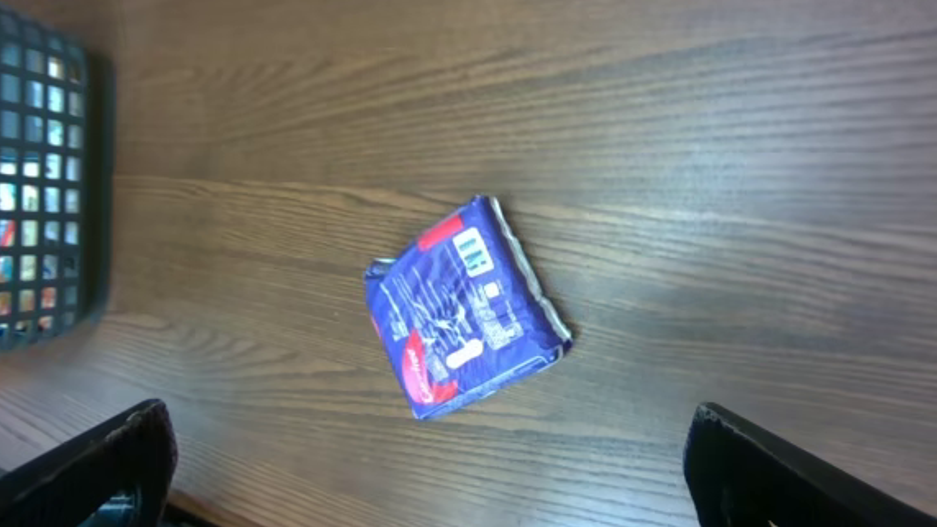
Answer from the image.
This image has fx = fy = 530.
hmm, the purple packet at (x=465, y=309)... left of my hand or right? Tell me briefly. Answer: Right for the purple packet at (x=465, y=309).
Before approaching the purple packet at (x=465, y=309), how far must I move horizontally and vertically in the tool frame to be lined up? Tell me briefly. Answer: You'd move 1.0 in right and 5.2 in down.
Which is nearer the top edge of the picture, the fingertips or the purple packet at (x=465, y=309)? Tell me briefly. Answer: The purple packet at (x=465, y=309) is nearer the top of the picture than the fingertips.
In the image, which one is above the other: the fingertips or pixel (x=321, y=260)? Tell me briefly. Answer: In the image, pixel (x=321, y=260) is above the fingertips.
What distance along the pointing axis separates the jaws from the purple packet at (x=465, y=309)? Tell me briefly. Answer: Still 9.9 in.
